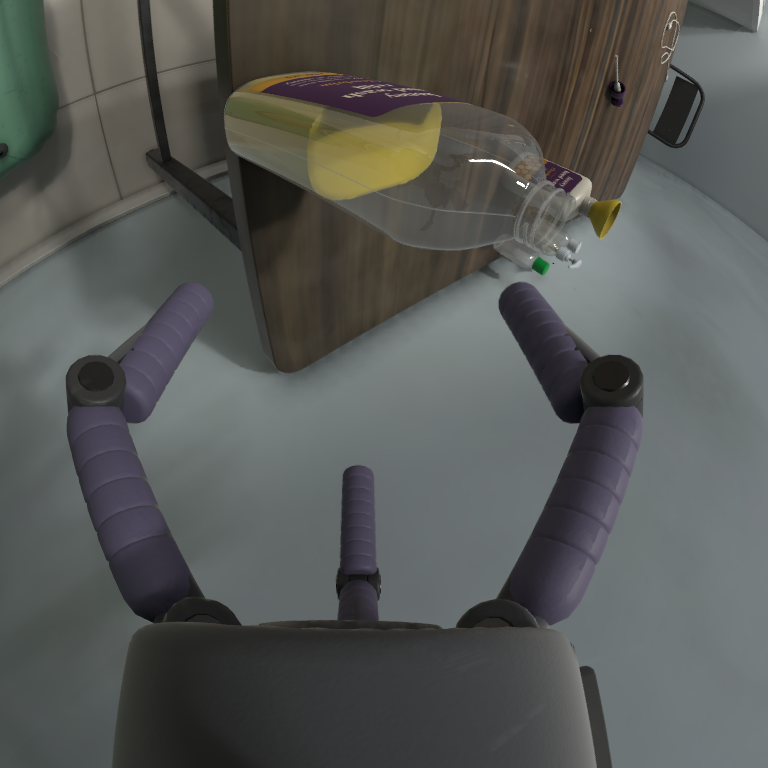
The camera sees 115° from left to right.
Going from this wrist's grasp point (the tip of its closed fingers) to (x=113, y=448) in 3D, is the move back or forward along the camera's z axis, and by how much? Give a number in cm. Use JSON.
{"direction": "back", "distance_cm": 7.1}

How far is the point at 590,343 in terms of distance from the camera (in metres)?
0.51

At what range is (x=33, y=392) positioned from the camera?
38.3cm

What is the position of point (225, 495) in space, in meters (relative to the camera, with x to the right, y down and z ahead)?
(-0.154, 0.109, 0.341)

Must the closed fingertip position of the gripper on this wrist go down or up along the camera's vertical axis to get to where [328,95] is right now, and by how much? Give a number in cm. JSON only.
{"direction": "up", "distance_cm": 12.3}

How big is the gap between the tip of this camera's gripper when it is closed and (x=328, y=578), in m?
0.25

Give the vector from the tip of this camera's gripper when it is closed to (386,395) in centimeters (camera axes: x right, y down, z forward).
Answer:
(1.2, 1.8, 29.9)

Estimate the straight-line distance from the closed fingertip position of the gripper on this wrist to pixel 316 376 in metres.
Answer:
0.32

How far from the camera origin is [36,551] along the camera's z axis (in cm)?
26.5

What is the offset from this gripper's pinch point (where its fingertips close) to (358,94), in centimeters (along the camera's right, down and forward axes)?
(-0.1, -12.0, 0.3)

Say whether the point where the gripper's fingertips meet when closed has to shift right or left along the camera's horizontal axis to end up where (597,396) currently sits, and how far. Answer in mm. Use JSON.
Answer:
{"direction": "right", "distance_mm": 51}

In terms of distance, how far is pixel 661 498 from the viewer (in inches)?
14.34

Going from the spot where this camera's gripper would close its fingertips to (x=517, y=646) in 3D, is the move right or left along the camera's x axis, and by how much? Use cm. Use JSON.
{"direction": "right", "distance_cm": 2.5}

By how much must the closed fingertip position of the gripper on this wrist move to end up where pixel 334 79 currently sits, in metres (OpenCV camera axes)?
(-0.017, -0.158, 0.029)

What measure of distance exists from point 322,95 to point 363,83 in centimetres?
3.2

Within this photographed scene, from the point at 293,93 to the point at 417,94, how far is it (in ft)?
0.20

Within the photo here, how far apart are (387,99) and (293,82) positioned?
0.237 ft

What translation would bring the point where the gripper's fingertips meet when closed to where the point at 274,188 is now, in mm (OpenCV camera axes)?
(-71, -138, 118)

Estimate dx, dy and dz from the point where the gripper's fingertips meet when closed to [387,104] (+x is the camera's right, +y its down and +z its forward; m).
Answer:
(0.011, -0.104, -0.007)

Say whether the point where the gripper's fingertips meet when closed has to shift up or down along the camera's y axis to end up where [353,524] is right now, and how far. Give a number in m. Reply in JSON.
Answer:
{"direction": "down", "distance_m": 0.059}
